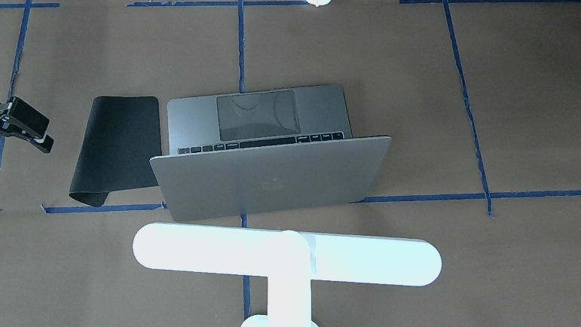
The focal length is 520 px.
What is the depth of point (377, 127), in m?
0.901
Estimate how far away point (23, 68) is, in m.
0.918
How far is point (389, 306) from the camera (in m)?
0.780
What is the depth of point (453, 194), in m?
0.855
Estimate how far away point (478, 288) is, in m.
0.798
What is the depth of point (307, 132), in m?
0.882
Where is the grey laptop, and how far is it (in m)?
(232, 155), 0.648 m
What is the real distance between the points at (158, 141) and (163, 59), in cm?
16.1
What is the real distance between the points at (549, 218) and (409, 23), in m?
0.429
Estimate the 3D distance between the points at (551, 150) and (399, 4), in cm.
38.6
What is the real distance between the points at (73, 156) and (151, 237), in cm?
45.4
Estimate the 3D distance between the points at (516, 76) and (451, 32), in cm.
14.3
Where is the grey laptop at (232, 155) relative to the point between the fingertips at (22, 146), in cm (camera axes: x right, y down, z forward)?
29.8, 1.1, -7.5
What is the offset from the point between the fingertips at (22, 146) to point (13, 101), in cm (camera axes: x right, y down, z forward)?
3.8, -5.5, -10.1
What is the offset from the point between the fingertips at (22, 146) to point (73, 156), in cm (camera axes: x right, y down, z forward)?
1.8, 1.7, 13.1
